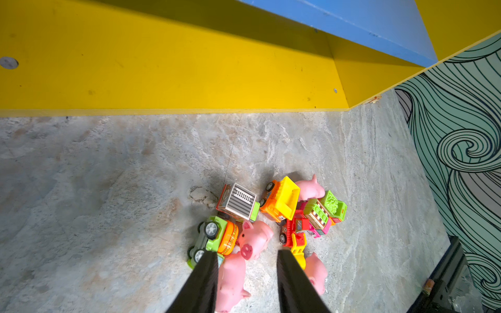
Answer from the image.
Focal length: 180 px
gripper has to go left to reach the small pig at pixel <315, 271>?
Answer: No.
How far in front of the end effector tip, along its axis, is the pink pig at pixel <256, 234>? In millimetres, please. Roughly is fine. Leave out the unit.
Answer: 66
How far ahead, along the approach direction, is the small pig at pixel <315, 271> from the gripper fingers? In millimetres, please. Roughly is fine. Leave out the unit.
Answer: 70
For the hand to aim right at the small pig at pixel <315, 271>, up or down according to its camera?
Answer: down
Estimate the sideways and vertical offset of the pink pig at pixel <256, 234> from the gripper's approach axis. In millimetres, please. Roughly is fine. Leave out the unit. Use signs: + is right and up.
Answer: [10, -57]
